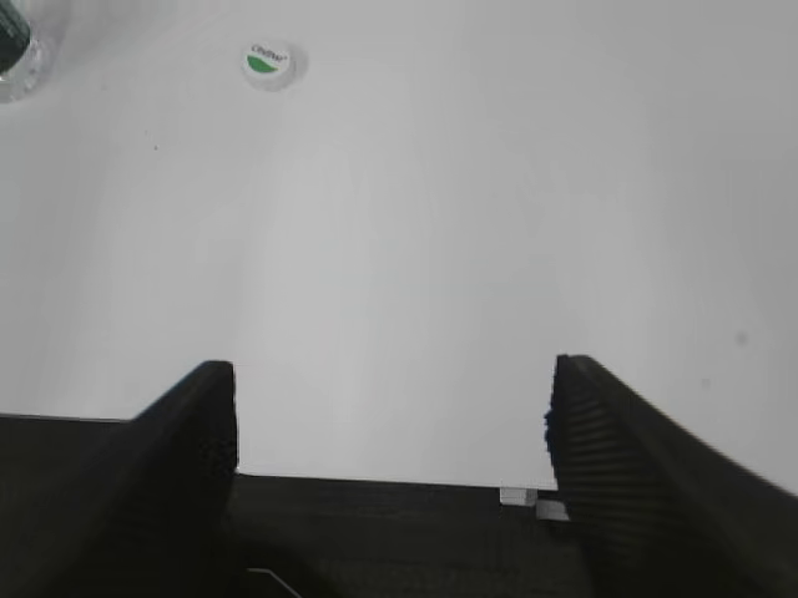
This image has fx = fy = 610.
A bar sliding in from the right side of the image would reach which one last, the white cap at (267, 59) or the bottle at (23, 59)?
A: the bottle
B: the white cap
A
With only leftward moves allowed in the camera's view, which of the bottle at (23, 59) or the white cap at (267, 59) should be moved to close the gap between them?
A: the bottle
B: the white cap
B
